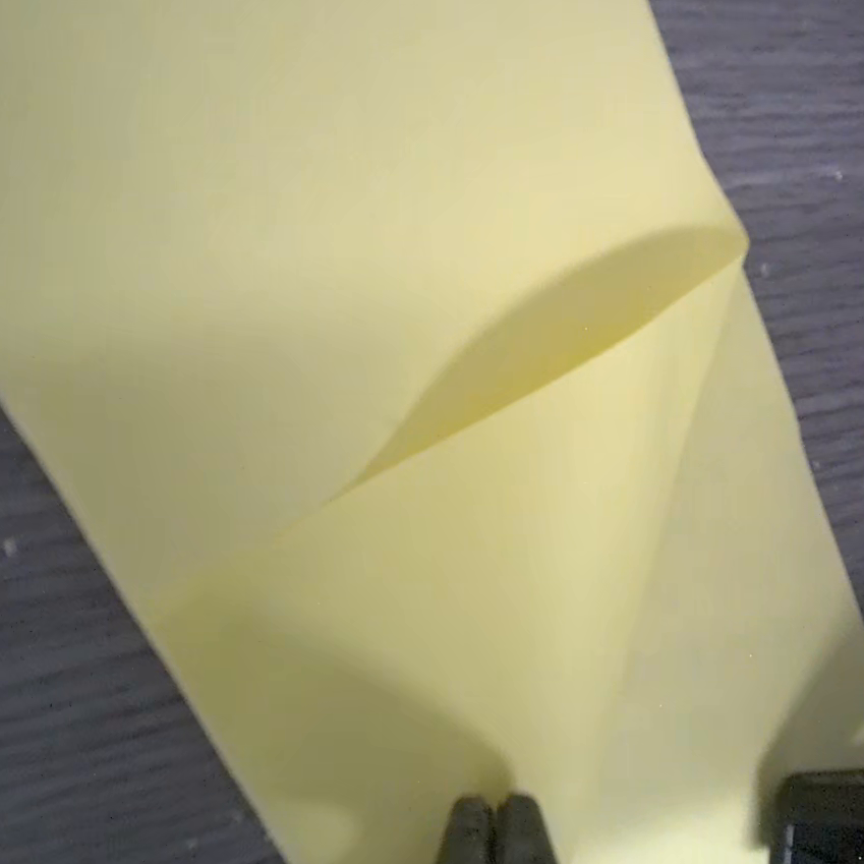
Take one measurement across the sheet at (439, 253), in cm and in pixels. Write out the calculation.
True size ≈ 9.8 cm
Edge pixels: (59, 492), (682, 101)
Size in the image = √((682 - 59)² + (492 - 101)²) = 736 px
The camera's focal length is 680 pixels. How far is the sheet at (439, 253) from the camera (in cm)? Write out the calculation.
Depth = focal length × true size / size in the image = 680 × 9.8 / 736 = 9.1 cm
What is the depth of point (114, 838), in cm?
8.5
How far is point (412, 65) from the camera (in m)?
0.09
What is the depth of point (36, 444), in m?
0.08
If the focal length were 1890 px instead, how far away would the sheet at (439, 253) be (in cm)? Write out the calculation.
Depth = focal length × true size / size in the image = 1890 × 9.8 / 736 = 25.2 cm
